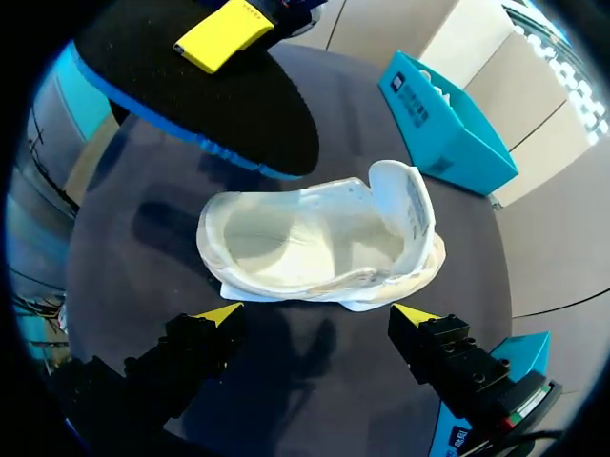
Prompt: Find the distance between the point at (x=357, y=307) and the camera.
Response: 0.221 m

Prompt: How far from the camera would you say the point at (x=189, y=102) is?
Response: 0.039 m

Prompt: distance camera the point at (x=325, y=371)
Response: 0.196 m

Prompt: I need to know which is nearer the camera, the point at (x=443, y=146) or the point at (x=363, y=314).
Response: The point at (x=363, y=314)

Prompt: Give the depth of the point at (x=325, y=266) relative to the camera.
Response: 0.221 m

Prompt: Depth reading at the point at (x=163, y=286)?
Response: 0.179 m

